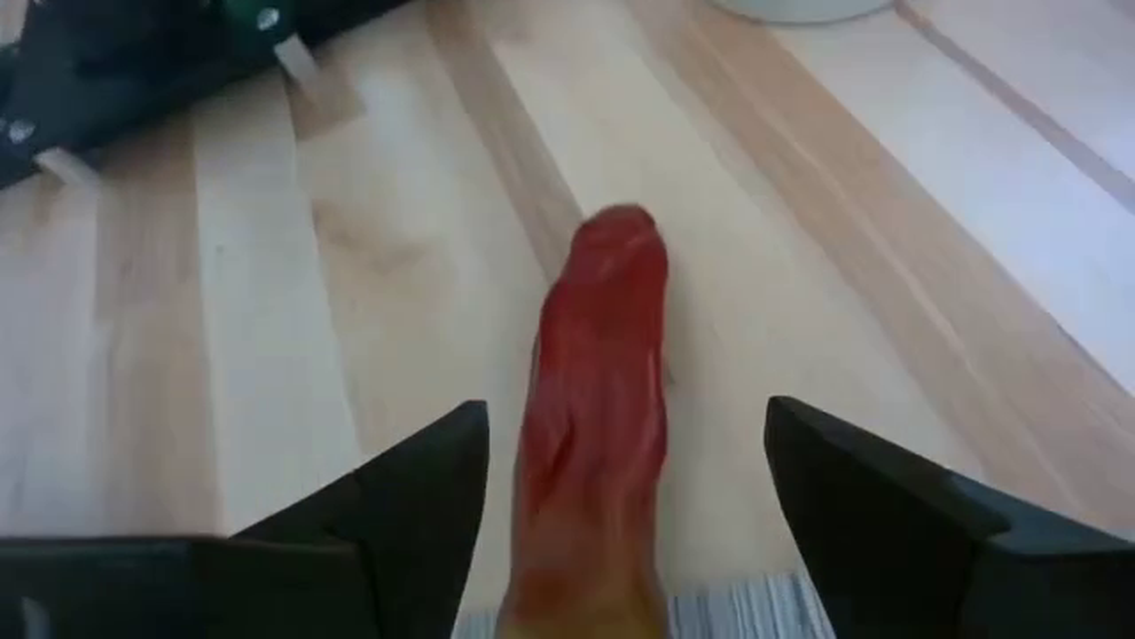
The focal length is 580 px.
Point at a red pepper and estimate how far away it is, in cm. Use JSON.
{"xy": [586, 593], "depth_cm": 11.5}
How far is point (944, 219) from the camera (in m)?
0.157
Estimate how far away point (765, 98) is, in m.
0.190
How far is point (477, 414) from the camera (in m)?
0.099
